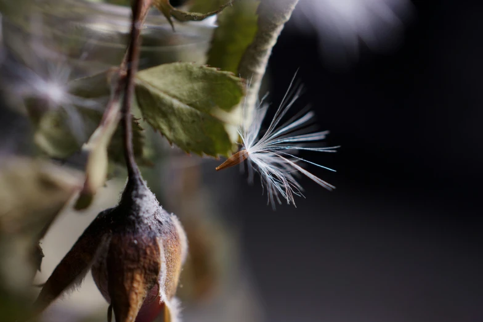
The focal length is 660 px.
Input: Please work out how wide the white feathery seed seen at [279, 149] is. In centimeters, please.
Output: Around 2.3 centimeters.
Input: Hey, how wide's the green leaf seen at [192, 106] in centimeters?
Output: Around 1.4 centimeters.
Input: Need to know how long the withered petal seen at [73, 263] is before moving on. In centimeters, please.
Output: Around 1.9 centimeters.
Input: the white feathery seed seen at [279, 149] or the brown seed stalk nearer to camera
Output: The brown seed stalk.
